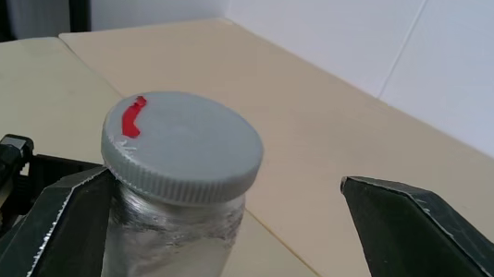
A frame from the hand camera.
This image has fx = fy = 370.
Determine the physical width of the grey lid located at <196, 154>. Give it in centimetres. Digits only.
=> 4.1
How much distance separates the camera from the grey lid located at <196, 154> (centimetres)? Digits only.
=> 9.0
